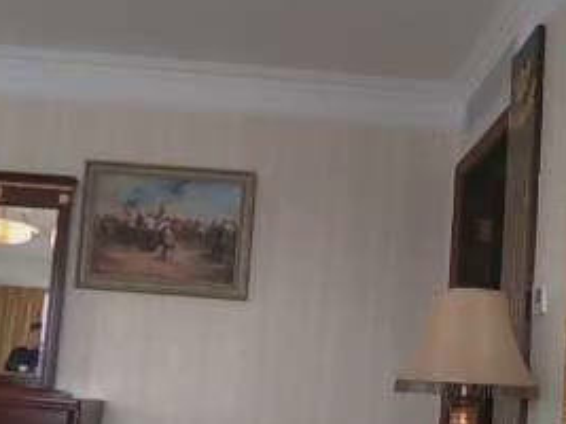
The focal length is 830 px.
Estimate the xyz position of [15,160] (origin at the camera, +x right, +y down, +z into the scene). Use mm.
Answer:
(-1228, -233, 3860)

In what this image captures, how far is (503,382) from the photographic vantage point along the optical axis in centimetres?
232.3

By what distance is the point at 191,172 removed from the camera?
3865 mm

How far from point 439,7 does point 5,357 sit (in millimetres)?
2343

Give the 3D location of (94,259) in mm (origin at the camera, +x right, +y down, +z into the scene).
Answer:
(-854, 220, 3761)

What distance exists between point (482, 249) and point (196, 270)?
4.178ft

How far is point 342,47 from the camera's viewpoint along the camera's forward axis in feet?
12.12

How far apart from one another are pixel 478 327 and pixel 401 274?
1.38 metres

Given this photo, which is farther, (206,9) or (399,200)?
(399,200)

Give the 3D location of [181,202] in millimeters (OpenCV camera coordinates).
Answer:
(-465, -37, 3832)

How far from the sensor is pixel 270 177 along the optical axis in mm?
3879

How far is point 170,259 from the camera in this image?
12.379 ft

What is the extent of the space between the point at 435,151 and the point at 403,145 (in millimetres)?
150

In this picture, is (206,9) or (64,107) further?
(64,107)

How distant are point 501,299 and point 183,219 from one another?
1750mm

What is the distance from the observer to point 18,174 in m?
3.76

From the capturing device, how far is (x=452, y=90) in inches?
156.48

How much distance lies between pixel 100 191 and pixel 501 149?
1766 mm

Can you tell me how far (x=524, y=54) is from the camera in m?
2.92

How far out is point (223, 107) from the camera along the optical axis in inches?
155.31

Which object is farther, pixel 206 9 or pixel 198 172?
pixel 198 172
